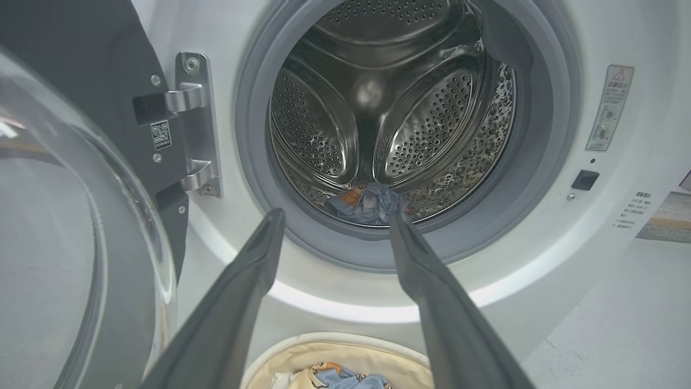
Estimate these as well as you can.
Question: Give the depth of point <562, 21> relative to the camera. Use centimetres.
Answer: 20.9

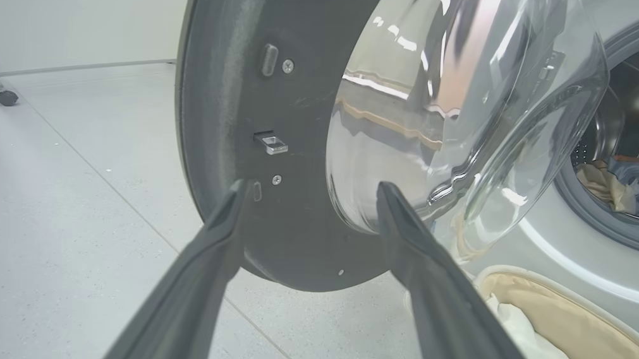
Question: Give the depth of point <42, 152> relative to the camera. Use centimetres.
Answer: 97.1

